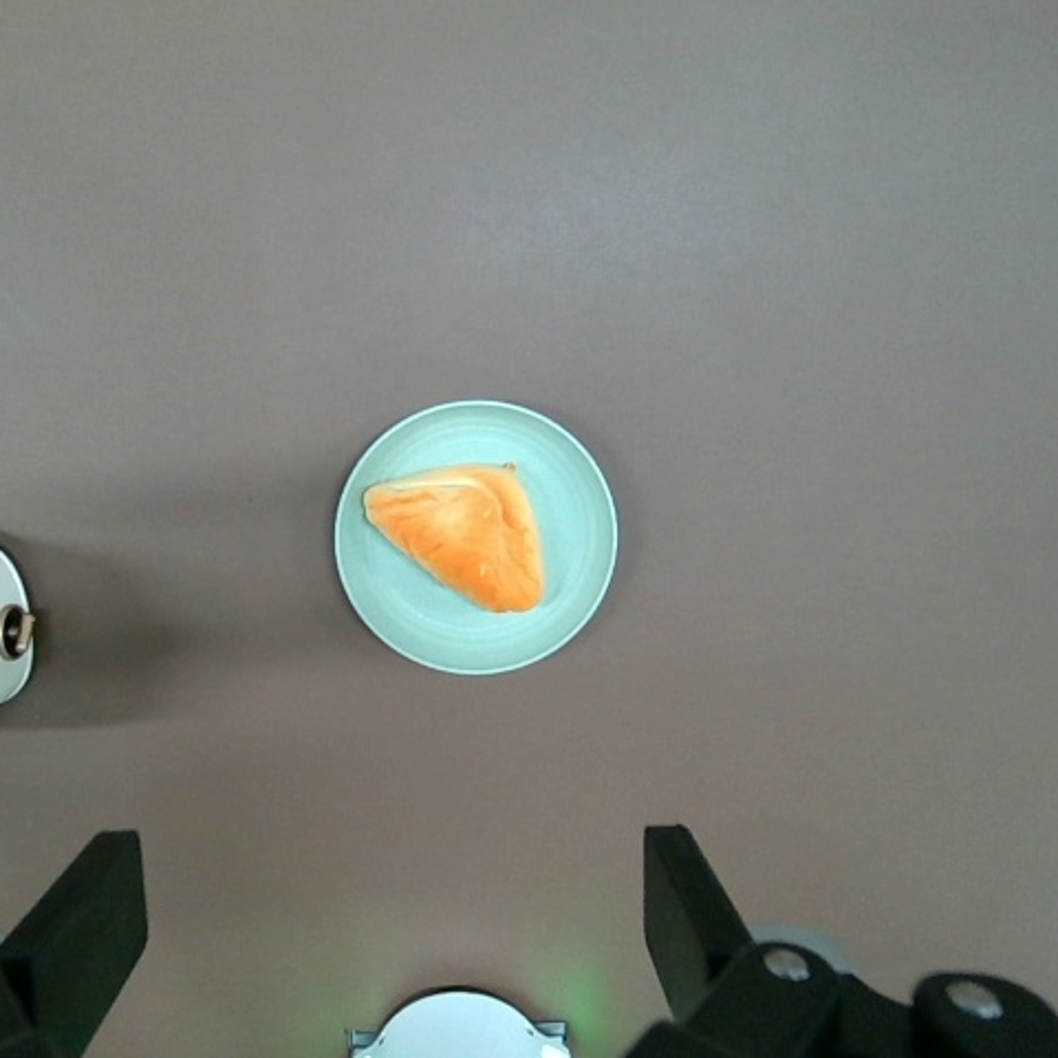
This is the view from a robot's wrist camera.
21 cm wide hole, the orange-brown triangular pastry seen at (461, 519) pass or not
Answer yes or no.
Yes.
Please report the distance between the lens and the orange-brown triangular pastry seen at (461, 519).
57.0 cm.
